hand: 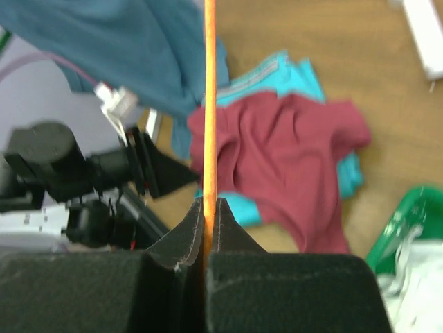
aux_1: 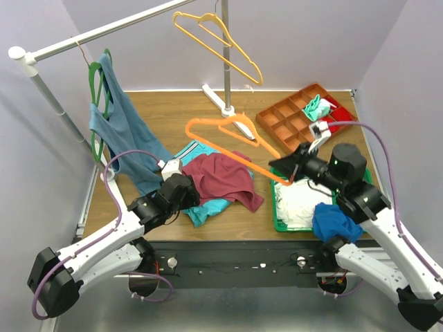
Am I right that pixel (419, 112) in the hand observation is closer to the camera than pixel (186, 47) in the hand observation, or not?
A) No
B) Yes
B)
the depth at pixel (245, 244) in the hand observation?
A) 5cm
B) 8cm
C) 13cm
B)
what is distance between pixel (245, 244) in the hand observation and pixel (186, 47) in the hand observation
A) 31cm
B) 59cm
B)
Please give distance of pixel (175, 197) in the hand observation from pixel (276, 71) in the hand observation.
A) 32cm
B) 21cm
A)
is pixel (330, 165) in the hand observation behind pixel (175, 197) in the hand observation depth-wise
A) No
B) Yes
A)
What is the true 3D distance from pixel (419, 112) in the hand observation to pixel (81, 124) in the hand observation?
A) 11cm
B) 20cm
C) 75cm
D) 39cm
C)
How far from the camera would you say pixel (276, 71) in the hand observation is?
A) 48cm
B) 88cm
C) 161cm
A)
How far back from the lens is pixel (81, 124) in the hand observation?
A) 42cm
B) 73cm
B)
